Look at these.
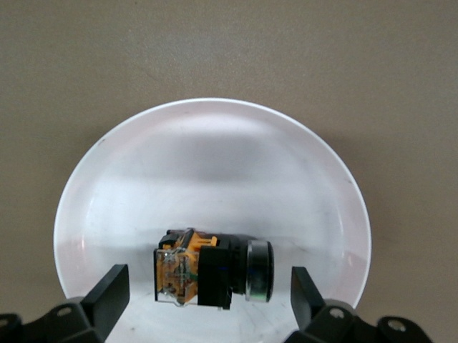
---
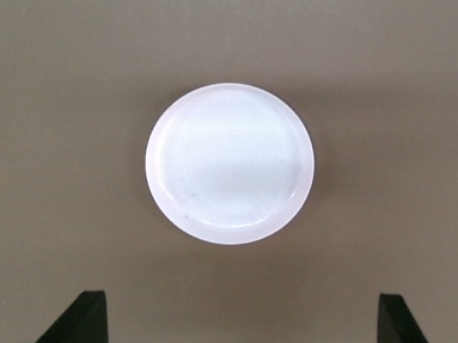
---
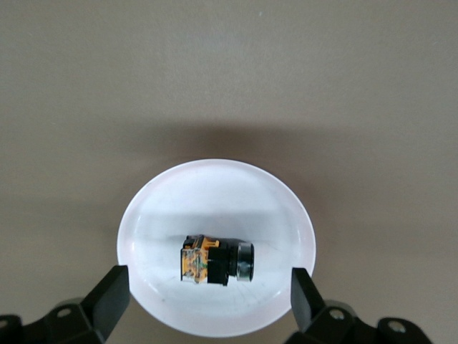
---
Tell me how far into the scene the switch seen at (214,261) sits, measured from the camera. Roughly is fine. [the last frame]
0.25m
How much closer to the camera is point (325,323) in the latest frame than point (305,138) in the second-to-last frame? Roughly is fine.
0.40m
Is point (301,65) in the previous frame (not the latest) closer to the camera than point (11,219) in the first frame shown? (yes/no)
no
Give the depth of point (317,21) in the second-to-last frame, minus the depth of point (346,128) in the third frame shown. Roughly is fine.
0.23m
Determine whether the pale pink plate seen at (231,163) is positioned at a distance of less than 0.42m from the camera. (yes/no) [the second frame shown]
no
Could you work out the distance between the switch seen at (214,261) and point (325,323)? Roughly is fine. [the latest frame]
0.16m
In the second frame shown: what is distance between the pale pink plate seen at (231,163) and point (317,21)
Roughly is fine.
0.18m
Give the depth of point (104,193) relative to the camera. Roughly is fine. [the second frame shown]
0.55m
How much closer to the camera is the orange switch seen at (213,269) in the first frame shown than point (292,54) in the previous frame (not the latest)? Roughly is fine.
0.34m
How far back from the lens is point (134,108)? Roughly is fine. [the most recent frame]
0.24m
